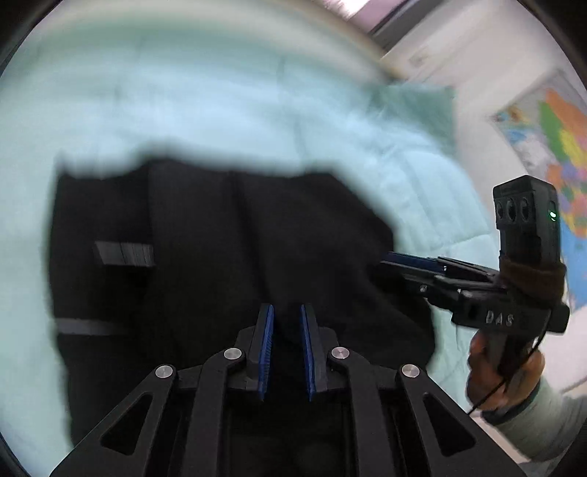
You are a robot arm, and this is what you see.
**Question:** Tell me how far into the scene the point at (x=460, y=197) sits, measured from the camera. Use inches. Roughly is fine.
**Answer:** ~23in.

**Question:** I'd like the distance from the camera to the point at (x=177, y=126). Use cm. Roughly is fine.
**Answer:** ~31cm.

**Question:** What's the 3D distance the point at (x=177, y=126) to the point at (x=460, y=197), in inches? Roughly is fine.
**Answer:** ~31in.

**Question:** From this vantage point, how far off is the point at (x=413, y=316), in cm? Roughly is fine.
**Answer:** ~21cm.

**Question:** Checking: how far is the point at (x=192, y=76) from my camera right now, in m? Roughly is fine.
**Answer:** ~0.36m.

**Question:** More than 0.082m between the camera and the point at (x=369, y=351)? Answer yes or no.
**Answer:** Yes.

